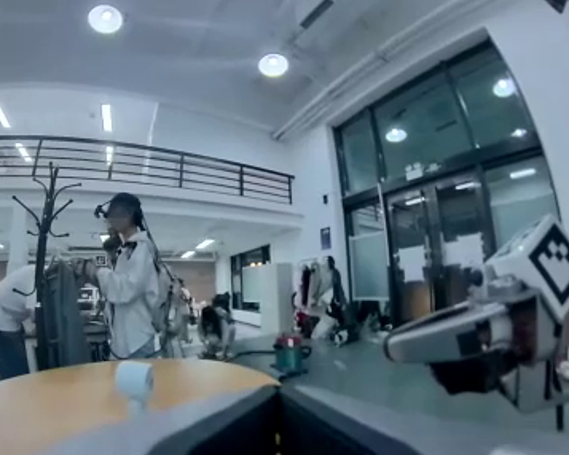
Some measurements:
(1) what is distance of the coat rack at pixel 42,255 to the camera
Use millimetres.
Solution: That's 841 millimetres.
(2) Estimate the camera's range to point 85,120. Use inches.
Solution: I'd estimate 168.8 inches.
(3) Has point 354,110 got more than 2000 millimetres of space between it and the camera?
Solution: yes
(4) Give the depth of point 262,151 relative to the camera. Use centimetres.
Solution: About 524.6 centimetres.
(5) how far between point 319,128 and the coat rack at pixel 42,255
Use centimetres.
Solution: Looks like 504.7 centimetres.
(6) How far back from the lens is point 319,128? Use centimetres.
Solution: Maybe 497.3 centimetres.
